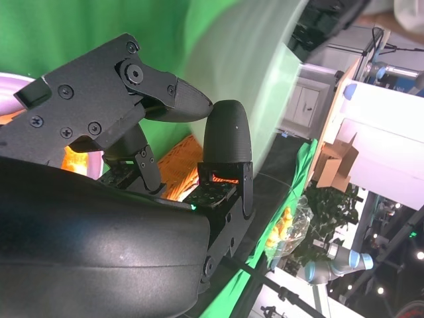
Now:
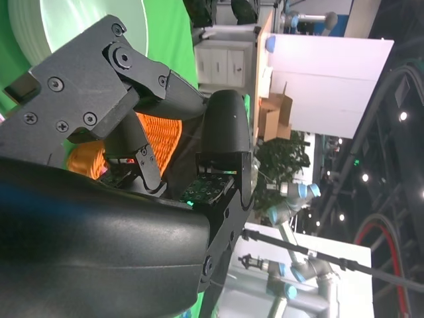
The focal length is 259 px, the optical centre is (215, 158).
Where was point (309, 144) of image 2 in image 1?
[362, 200]
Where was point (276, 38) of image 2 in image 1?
[357, 86]
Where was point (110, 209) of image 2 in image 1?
on the gripper
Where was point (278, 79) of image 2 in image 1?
[348, 127]
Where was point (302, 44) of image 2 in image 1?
[383, 97]
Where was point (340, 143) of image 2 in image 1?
[396, 207]
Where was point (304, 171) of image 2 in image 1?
[349, 228]
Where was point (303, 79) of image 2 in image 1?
[376, 134]
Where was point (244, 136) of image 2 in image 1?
moved
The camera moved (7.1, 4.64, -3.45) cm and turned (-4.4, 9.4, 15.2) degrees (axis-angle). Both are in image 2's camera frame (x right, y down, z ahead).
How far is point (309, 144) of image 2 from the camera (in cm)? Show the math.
Match in image 1: (362, 200)
Lens distortion: small
Without the rotation = (362, 200) rotated by (4.4, -9.4, -15.2) degrees = (313, 146)
Disparity in x = 313 - 309 = 4 px, too small to triangulate
Depth ≈ 478.7 cm
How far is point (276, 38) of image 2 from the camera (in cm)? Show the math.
Match in image 1: (357, 86)
Lens distortion: small
Without the rotation = (357, 86) rotated by (4.4, -9.4, -15.2) degrees = (285, 41)
Disparity in x = 285 - 276 = 9 px, too small to triangulate
Depth ≈ 217.2 cm
